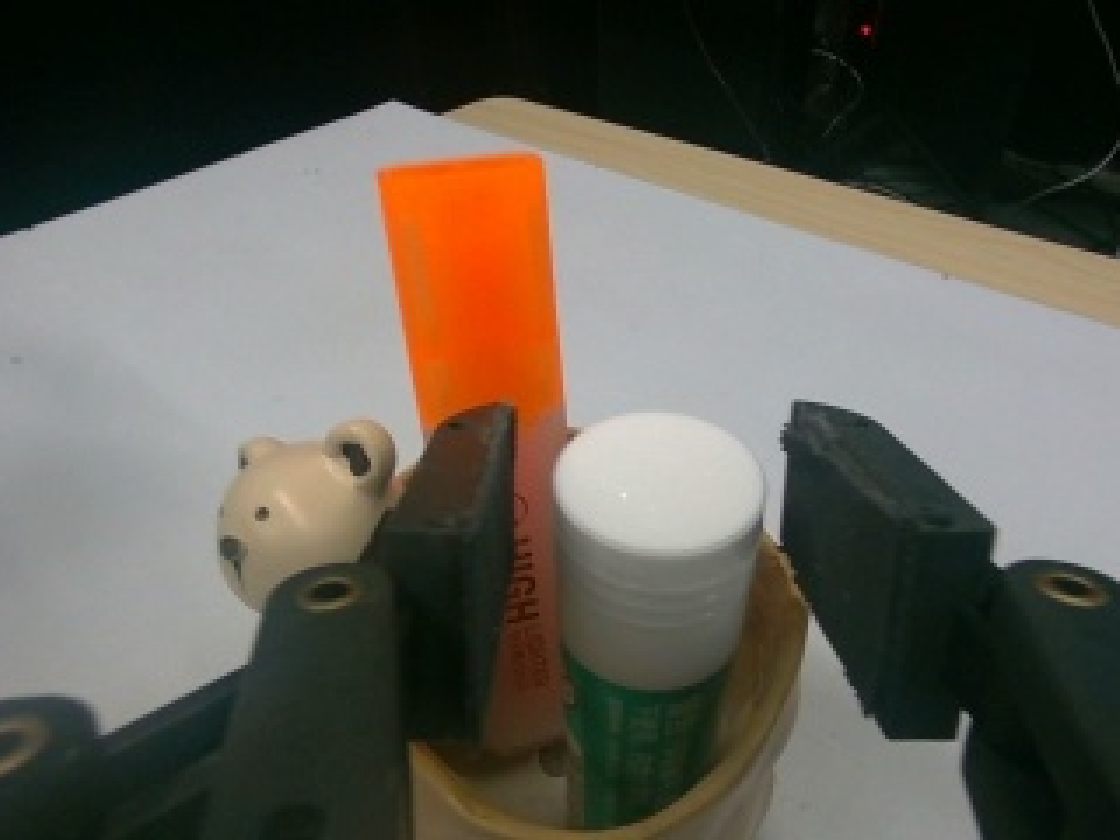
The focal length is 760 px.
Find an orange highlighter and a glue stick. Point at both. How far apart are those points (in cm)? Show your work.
Orange highlighter: pixel (463, 204), depth ≈ 10.4 cm
Glue stick: pixel (659, 481), depth ≈ 8.9 cm
Gap across the image ≈ 4.4 cm
Depth gap = 10.4 - 8.9 = 1.5 cm
Total distance = √(gap across the image² + depth gap²) = √(4.4² + 1.5²) = 4.6 cm
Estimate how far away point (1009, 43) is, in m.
1.408
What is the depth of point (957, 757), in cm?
16.7
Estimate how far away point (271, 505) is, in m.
0.097
